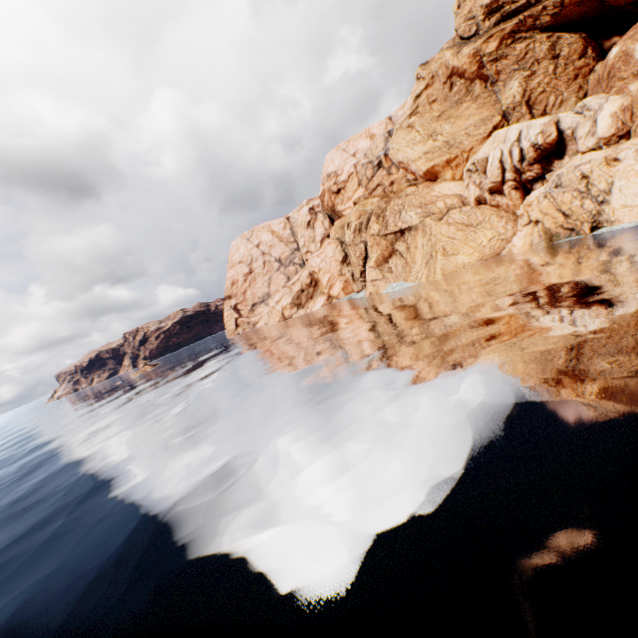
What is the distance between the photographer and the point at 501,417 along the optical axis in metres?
9.66

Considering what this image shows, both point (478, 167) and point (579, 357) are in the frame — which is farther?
point (478, 167)

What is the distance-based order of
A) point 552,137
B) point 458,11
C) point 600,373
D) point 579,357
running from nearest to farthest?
point 600,373 → point 579,357 → point 552,137 → point 458,11

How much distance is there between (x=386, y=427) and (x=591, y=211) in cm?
3093

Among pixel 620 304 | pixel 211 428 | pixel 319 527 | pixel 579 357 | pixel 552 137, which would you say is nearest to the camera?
pixel 319 527

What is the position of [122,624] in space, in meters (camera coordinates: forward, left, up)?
(7.87, 4.86, -7.54)

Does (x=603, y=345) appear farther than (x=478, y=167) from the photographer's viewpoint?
No

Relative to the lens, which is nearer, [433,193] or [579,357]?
[579,357]

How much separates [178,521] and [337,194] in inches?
2759

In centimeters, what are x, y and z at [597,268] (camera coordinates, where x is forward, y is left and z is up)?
(1928, -1684, 304)

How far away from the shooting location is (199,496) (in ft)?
40.2

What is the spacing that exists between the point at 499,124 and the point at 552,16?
1009cm

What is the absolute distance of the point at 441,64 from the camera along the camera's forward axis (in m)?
42.8

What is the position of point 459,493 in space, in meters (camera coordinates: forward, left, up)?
(7.59, -3.33, -4.16)

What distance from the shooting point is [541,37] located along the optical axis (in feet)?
112

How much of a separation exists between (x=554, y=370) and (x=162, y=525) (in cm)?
1470

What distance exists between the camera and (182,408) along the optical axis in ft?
90.9

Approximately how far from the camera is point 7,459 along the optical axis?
39.7 metres

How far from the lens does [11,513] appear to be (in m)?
19.2

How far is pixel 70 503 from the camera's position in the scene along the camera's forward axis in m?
17.0

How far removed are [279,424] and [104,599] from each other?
8527 mm

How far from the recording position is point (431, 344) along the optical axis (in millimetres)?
18281

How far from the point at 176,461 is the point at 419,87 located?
5623 cm
